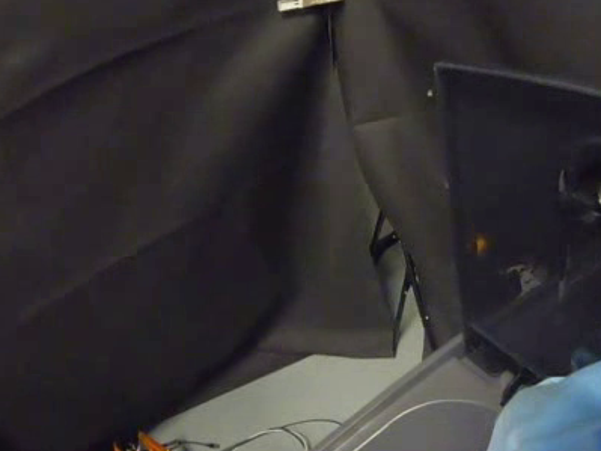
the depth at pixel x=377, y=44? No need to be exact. about 82 cm
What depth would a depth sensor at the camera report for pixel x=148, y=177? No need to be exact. about 94 cm
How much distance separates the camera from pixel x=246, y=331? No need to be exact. about 125 cm
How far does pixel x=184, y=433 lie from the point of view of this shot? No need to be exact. about 133 cm
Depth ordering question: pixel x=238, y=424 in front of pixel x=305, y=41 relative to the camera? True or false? false
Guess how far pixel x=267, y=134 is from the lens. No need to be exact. about 96 cm
